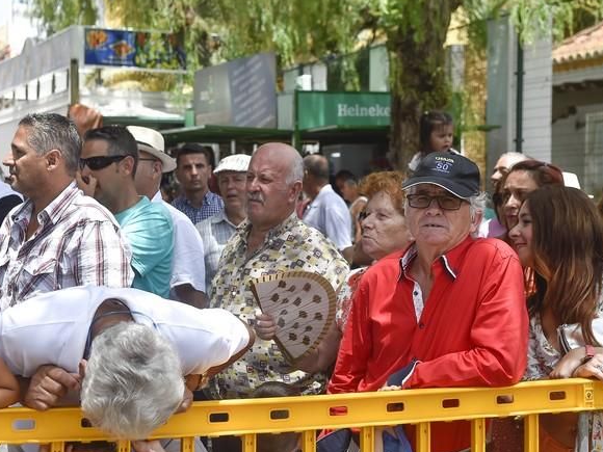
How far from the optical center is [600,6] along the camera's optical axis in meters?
20.5

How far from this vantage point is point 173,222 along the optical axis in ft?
27.4

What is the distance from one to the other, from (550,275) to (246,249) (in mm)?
2204

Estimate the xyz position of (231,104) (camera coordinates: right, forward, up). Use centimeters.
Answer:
(-87, 2216, 151)

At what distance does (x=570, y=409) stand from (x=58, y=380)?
5.97 ft

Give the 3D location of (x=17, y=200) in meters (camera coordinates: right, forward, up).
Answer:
(-1.26, 7.87, 0.11)

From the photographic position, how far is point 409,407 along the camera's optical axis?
17.8 ft

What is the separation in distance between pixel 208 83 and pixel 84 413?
18.6m

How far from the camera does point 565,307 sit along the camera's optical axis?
20.7 ft

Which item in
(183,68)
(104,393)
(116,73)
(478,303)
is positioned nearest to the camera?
(104,393)

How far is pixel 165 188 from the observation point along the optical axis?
19075mm

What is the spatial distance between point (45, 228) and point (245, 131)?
1564cm

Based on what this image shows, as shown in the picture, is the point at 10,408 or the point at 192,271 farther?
the point at 192,271

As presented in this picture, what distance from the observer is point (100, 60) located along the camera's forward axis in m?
24.1

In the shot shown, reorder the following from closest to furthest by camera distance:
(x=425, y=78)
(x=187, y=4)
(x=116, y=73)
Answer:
(x=425, y=78) → (x=187, y=4) → (x=116, y=73)

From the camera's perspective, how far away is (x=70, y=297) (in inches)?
195

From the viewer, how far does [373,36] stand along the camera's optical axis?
23437 mm

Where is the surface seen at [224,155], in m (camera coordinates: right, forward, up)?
(-1.13, 25.94, 1.03)

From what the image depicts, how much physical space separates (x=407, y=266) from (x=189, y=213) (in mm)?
6704

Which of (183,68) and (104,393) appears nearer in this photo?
(104,393)

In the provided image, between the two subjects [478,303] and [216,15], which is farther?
[216,15]

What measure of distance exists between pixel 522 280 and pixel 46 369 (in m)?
1.67

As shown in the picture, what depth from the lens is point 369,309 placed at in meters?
6.13
